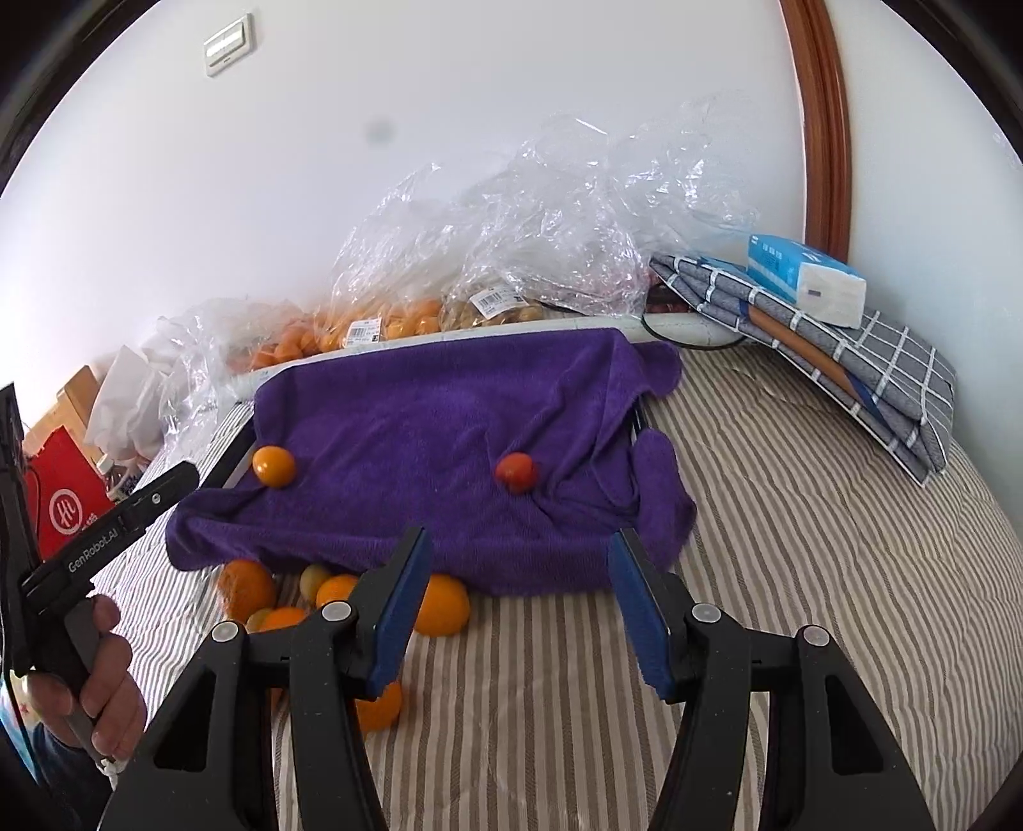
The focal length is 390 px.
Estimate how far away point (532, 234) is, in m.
0.38
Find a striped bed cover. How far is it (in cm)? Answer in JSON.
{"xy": [800, 510], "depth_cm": 19.3}
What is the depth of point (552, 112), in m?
0.35
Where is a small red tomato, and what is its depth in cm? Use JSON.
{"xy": [516, 472], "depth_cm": 22.1}
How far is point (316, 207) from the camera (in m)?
0.40
